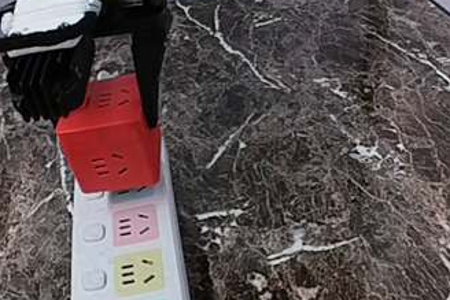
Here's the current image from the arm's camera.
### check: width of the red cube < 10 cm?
yes

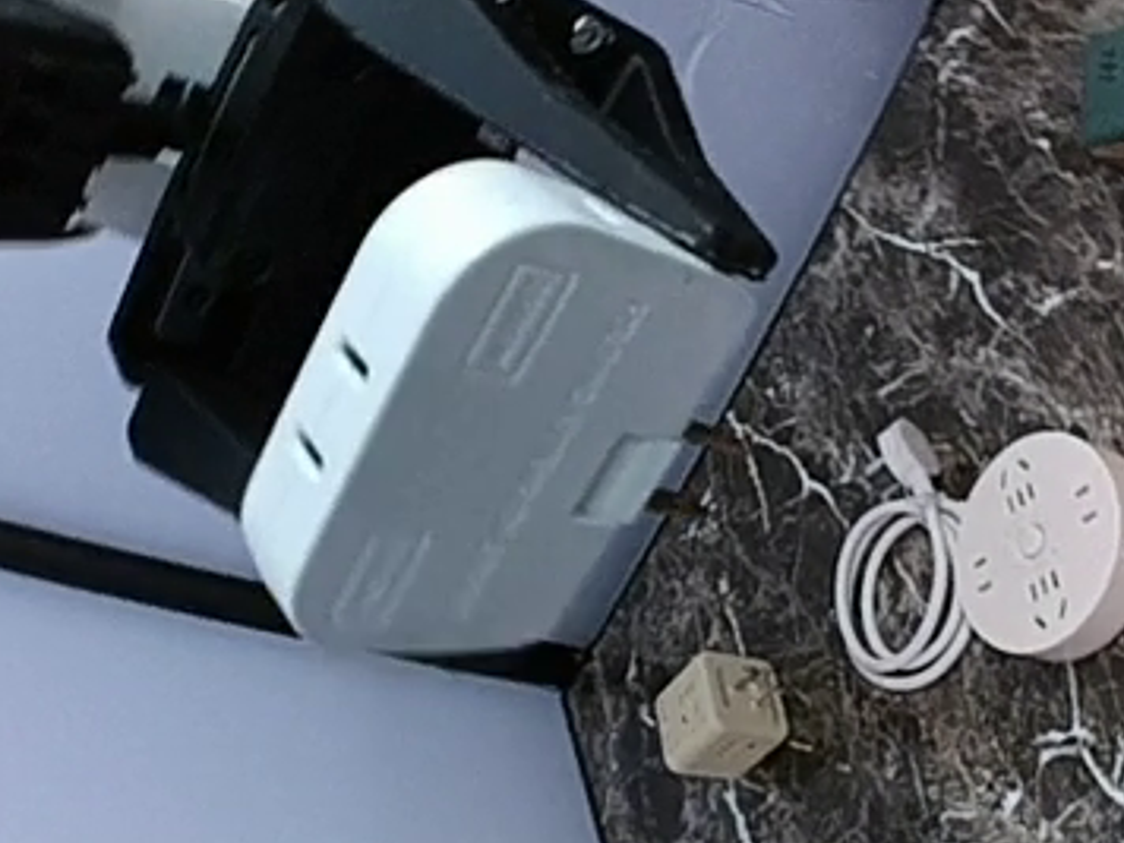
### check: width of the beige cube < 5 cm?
no

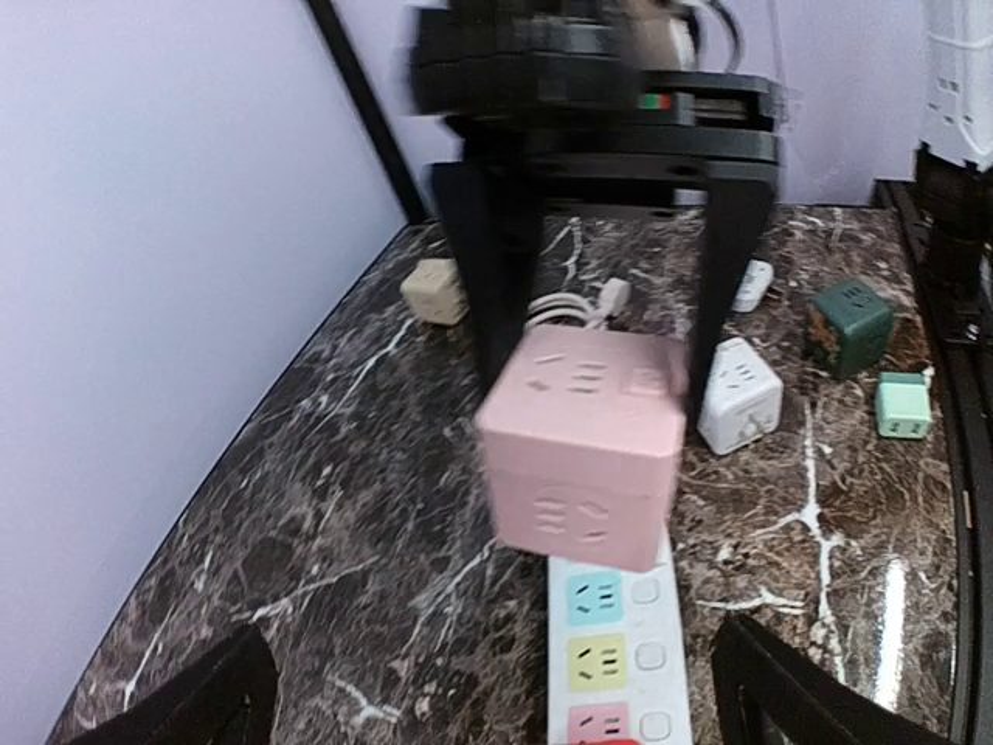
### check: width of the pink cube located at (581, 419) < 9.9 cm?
yes

